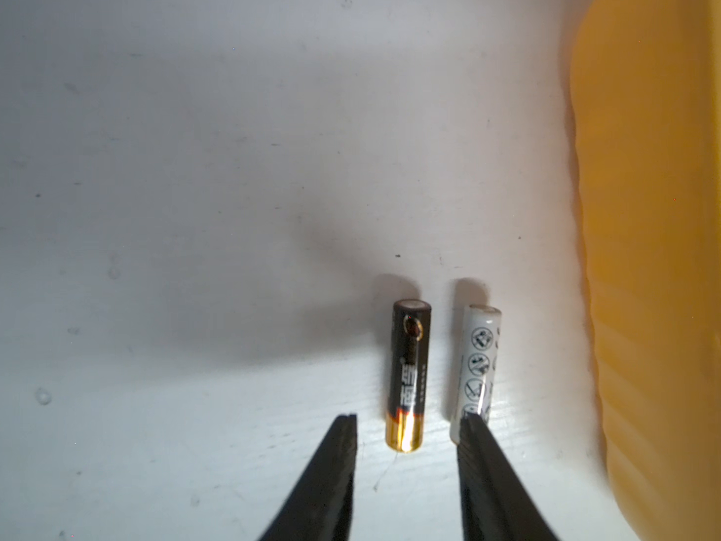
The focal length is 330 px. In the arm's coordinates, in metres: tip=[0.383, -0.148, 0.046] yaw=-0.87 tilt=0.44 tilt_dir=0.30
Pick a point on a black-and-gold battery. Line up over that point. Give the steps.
Black-and-gold battery: at (408, 380)
Spot straight below the gripper: (399, 390)
Offset right in the picture ≈ 0.003 m
Offset up in the picture ≈ 0.003 m
Picture right, in the arm's axes = (cos(yaw), sin(yaw)) = (cos(-0.87), sin(-0.87)) = (0.645, -0.764)
Picture up, in the arm's axes = (-sin(yaw), cos(yaw)) = (0.764, 0.645)
Move = offset right × picture right + offset up × picture up = 0.003 × (0.645, -0.764) + 0.003 × (0.764, 0.645) = (0.004, 0.000) m
Goal = tip + move = (0.383, -0.148) + (0.004, 0.000) = (0.387, -0.148) m
Length of the move = √(0.004² + 0.000²) = 0.004 m
Lined up to begin with (within 0.02 m)? 0.004 < 0.02, so yes
